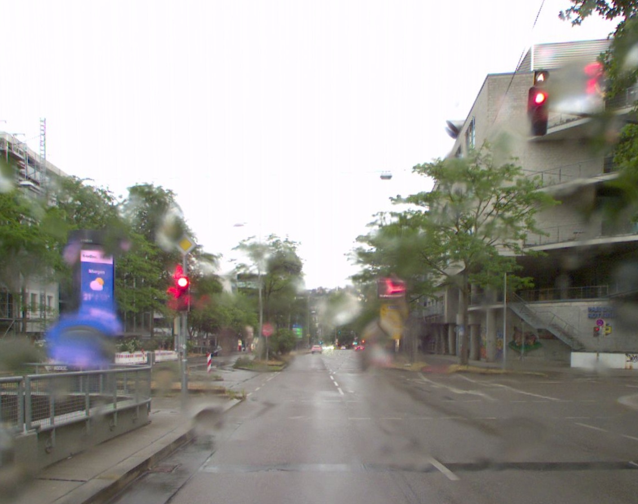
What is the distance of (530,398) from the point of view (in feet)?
54.6

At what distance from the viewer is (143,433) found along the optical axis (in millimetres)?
8690

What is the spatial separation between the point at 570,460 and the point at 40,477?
22.0ft

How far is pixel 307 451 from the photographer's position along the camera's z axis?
794cm

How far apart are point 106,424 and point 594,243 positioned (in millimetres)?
38404

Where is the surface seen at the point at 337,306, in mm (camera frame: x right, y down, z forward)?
(1400, 4272, 42264)

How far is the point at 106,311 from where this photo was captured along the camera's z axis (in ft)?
55.5

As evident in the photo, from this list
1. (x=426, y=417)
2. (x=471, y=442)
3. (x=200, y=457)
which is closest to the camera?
(x=200, y=457)

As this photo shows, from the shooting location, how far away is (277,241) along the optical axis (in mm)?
47460

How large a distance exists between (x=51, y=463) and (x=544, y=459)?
646 cm

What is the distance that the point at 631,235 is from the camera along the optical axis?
123 feet

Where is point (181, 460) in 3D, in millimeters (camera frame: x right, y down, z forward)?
(-1952, 2908, 7335)

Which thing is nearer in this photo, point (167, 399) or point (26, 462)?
point (26, 462)

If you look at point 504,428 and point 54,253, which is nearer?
point 504,428

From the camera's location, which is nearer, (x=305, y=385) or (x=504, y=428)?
(x=504, y=428)

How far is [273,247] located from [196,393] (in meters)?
32.4

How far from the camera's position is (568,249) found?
4194cm

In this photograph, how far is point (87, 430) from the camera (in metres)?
7.34

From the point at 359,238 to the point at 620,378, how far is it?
23.9 metres

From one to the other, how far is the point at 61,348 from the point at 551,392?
3958 centimetres

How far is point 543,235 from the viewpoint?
43.0m

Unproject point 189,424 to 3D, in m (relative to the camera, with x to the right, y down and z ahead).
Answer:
(-2.44, 3.20, 9.85)

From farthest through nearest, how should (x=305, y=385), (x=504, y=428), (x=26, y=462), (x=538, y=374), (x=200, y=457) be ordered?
(x=538, y=374) > (x=305, y=385) > (x=504, y=428) > (x=200, y=457) > (x=26, y=462)
